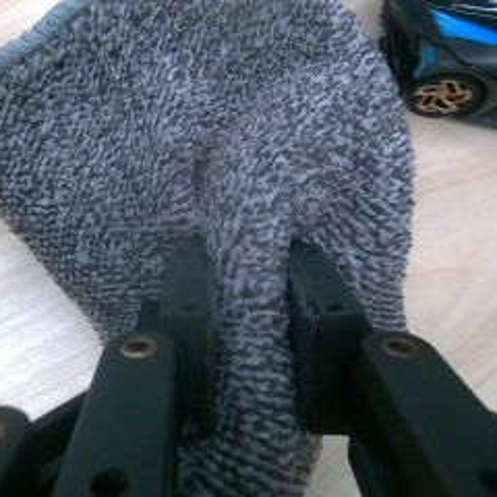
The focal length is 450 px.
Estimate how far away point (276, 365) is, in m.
0.08
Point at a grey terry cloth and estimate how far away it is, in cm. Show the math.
Location: (166, 121)
Opposite edges: (85, 310), (400, 103)
Size in pixels = √((400 − 85)² + (310 − 103)²) = 377 px
Physical size ≈ 8.0 cm
Depth = focal length × physical size ÷ size in pixels = 450 × 8.0 ÷ 377 = 9.5 cm
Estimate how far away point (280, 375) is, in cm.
7.8
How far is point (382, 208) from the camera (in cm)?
9.1
